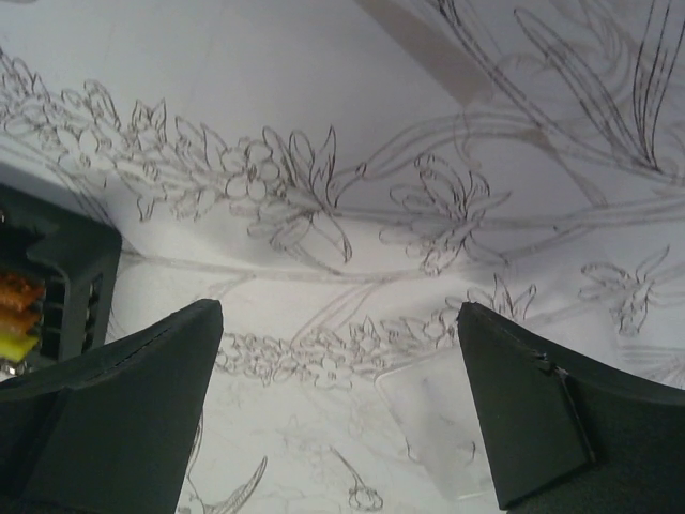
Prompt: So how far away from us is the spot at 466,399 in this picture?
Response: 7.6 in

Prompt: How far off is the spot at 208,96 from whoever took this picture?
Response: 5.5 in

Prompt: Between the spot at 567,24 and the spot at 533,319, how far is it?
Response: 4.1 in

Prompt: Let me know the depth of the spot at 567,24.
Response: 4.8 in

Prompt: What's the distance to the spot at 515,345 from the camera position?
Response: 4.0 in

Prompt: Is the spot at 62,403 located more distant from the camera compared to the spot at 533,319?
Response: No

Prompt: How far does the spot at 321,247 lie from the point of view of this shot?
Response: 6.4 in

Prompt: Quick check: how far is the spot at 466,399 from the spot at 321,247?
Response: 3.9 in

